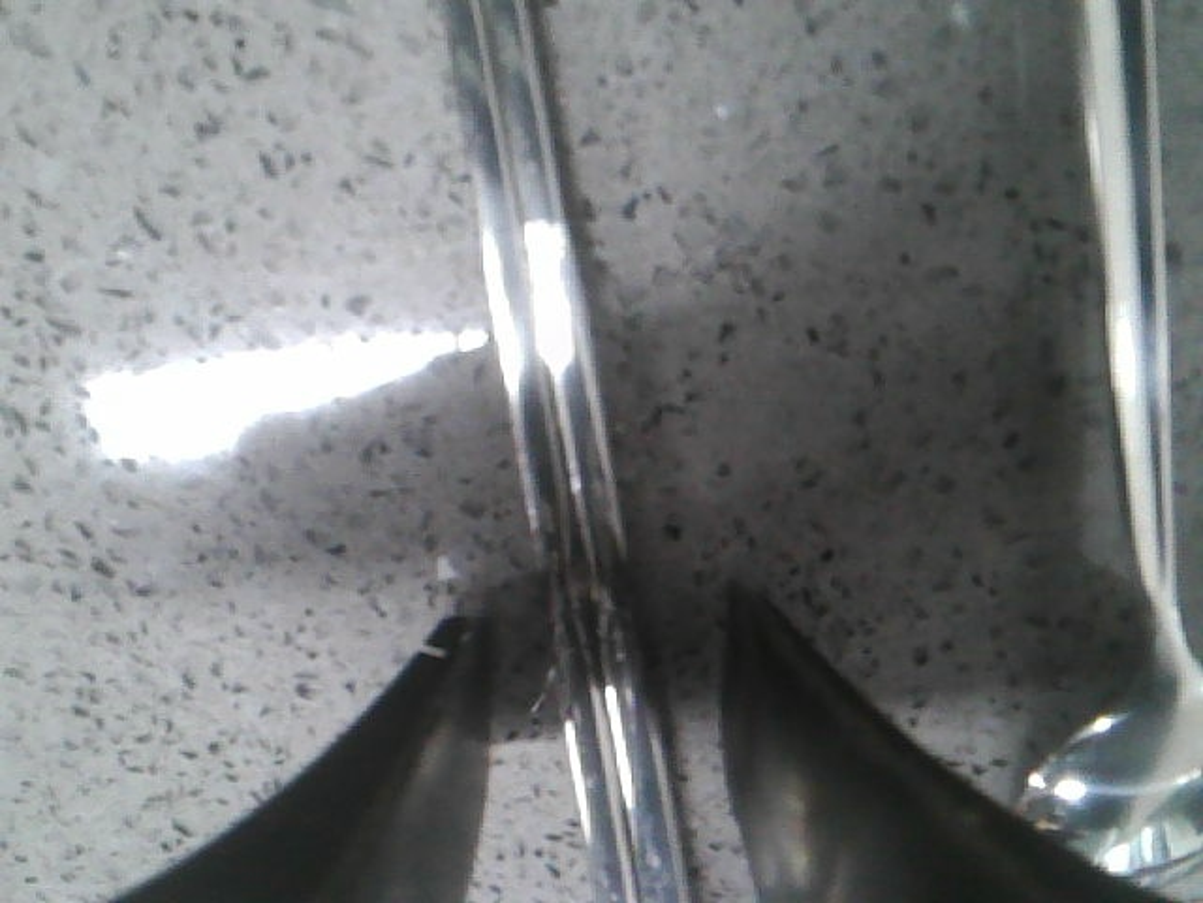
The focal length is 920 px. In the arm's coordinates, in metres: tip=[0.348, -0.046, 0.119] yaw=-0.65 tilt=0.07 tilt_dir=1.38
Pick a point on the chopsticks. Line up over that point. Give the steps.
Chopsticks: at (566, 473)
Where the gripper would land: (620, 649)
Offset right in the picture ~ -0.007 m
Offset up in the picture ~ 0.025 m
Picture right, in the arm's axes = (cos(yaw), sin(yaw)) = (cos(-0.65), sin(-0.65)) = (0.796, -0.605)
Picture up, in the arm's axes = (-sin(yaw), cos(yaw)) = (0.605, 0.796)
Move = offset right * picture right + offset up * picture up = -0.007 * (0.796, -0.605) + 0.025 * (0.605, 0.796) = (0.010, 0.024) m
Goal = tip + move = (0.348, -0.046) + (0.010, 0.024) = (0.358, -0.022) m
Distance to move = sqrt(0.010**2 + 0.024**2) = 0.026 m
Lined up before moving (within 0.02 m)? 0.026 >= 0.02, so no
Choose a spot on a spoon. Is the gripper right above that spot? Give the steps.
Spoon: at (1138, 473)
Where the gripper would land: (620, 649)
Offset right in the picture ~ 0.065 m
Offset up in the picture ~ 0.023 m
Picture right, in the arm's axes = (cos(yaw), sin(yaw)) = (cos(-0.65), sin(-0.65)) = (0.796, -0.605)
Picture up, in the arm's axes = (-sin(yaw), cos(yaw)) = (0.605, 0.796)
Move = offset right * picture right + offset up * picture up = 0.065 * (0.796, -0.605) + 0.023 * (0.605, 0.796) = (0.066, -0.021) m
Goal = tip + move = (0.348, -0.046) + (0.066, -0.021) = (0.414, -0.067) m
Distance to move = sqrt(0.066**2 + (-0.021)**2) = 0.069 m
Lined up (within 0.02 m)? 0.069 >= 0.02, so no
